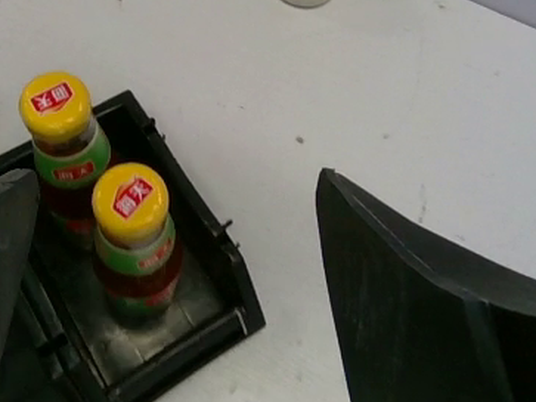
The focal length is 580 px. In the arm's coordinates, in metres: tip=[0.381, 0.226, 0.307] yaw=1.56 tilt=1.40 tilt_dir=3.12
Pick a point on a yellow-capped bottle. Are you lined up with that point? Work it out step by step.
Yellow-capped bottle: pixel (70, 141)
Where the gripper would land if lowered vertically: (169, 345)
Error right in the image ≈ -0.051 m
Error up in the image ≈ 0.070 m
Image right, in the arm's axes = (cos(yaw), sin(yaw)) = (cos(1.56), sin(1.56)) = (0.011, 1.000)
Image up, in the arm's axes = (-sin(yaw), cos(yaw)) = (-1.000, 0.011)
Move = error right × image right + error up × image up = -0.051 × (0.011, 1.000) + 0.070 × (-1.000, 0.011) = (-0.071, -0.050) m
Goal = tip + move = (0.381, 0.226) + (-0.071, -0.050) = (0.310, 0.176) m
Distance to move = √((-0.071)² + (-0.050)²) = 0.087 m
Lined up (within 0.02 m)? 0.087 ≥ 0.02, so no
